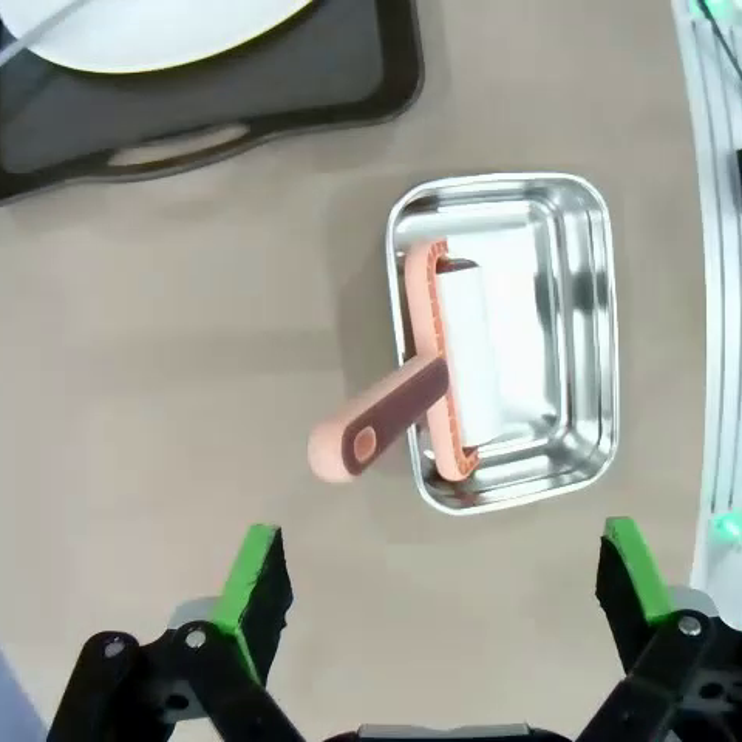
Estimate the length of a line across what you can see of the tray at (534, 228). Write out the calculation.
Real size ~ 18.7 cm
Edge pixels: (491, 175), (524, 503)
Size in the image = sqrt((524 - 491)**2 + (503 - 175)**2) = 330 px
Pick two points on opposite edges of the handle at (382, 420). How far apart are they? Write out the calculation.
Real size ~ 2.3 cm
Edge pixels: (363, 393), (395, 438)
Size in the image = sqrt((395 - 363)**2 + (438 - 393)**2) = 55 px
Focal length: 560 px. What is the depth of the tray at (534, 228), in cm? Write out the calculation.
Depth = focal length * real size / size in the image = 560 * 18.7 / 330 = 31.7 cm
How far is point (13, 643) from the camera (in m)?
0.318
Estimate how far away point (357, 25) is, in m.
0.292
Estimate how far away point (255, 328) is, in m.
0.322
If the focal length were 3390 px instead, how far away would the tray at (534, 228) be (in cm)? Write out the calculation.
Depth = focal length * real size / size in the image = 3390 * 18.7 / 330 = 192.1 cm
